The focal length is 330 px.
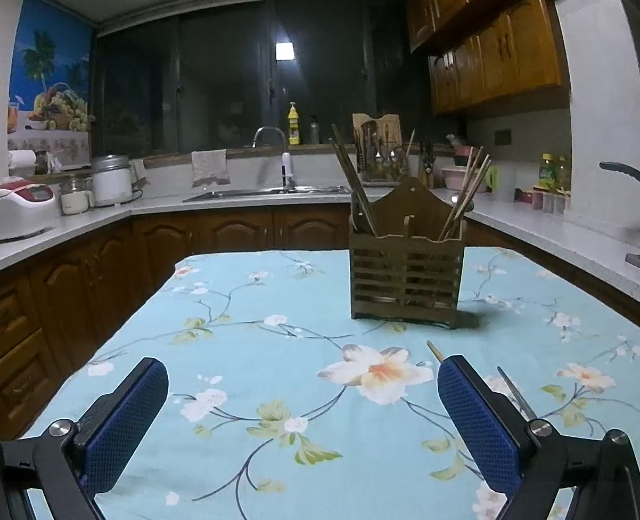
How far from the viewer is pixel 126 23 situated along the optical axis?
1648 mm

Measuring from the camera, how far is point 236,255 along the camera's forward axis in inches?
28.57

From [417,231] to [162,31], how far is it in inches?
95.54

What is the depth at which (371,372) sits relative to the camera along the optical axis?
0.321m

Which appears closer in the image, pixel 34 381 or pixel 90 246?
pixel 34 381

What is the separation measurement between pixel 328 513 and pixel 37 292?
1095mm

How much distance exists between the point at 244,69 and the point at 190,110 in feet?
1.497

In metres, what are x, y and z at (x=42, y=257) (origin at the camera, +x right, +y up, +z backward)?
(-0.911, 0.014, -0.798)

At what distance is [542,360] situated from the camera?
0.304 m

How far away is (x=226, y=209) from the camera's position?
1415mm

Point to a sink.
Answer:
(263, 192)

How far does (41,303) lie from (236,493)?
1044 mm

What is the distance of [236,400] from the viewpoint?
0.276 metres

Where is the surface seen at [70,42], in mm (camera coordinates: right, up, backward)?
(-1681, 1521, -1382)

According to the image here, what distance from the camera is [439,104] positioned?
1.761 m

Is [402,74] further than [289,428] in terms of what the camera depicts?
Yes

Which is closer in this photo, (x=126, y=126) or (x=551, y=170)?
(x=551, y=170)

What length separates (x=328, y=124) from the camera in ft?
6.438
